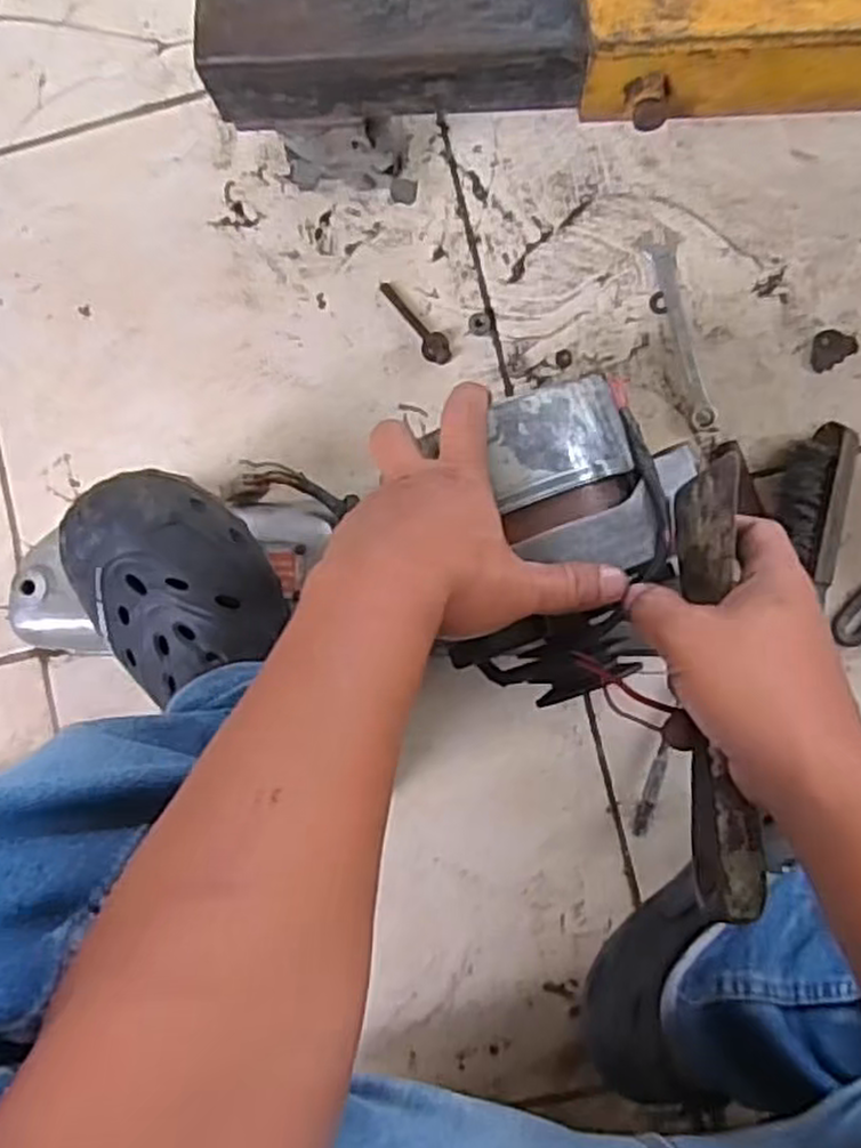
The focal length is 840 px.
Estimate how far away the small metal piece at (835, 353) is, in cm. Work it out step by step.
Edge pixels: (809, 351), (858, 351)
Physical span across the line of sight ≈ 3.6 cm
Span in pixels = 858 - 809 = 49 px
Distance from the camera = focal length · physical span / span in pixels = 840 · 3.6 / 49 = 61.7 cm
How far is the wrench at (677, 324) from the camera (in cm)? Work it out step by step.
Edge pixels: (657, 240), (706, 441)
Physical span across the line of sight ≈ 15.6 cm
Span in pixels = √((706 - 657)² + (441 - 240)²) = 207 px
Distance from the camera = focal length · physical span / span in pixels = 840 · 15.6 / 207 = 63.3 cm
